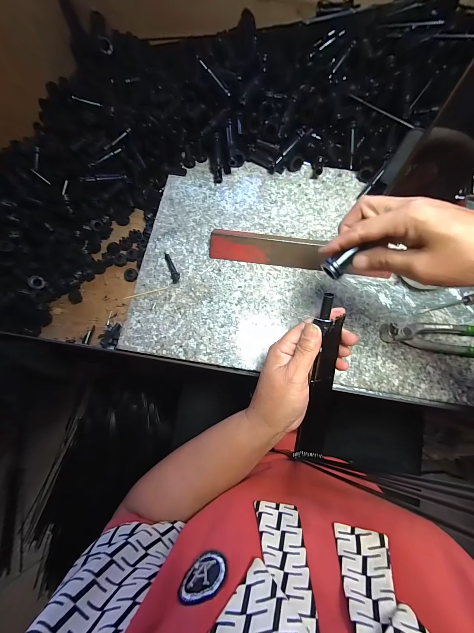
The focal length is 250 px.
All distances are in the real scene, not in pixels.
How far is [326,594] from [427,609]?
0.204 ft

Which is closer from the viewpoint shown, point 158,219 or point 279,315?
point 279,315

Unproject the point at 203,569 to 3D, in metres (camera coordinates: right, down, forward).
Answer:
(-0.025, 0.188, 0.186)

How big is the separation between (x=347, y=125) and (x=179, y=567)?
58.8 centimetres

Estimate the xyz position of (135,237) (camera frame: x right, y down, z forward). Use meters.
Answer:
(-0.160, -0.124, 0.395)

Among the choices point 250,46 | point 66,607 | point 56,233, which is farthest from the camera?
point 250,46

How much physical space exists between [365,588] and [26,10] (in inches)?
33.32

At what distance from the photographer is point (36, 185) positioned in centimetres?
36.9

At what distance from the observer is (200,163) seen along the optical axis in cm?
42.4

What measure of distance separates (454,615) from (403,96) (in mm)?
571

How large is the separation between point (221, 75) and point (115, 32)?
0.944 feet

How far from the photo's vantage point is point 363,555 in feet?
0.650

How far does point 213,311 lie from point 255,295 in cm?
6.2

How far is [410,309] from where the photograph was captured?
1.142ft

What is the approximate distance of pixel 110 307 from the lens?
36.8 centimetres

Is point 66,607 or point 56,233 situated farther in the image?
point 56,233

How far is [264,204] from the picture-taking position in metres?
0.399

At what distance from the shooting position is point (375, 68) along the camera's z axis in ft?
1.220

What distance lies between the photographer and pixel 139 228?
420 millimetres

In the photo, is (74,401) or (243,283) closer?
(243,283)

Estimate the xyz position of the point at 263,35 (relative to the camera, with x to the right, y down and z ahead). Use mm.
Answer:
(43, -455, 406)

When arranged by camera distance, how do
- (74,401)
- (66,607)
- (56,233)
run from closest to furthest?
1. (66,607)
2. (56,233)
3. (74,401)

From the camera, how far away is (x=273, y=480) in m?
0.289
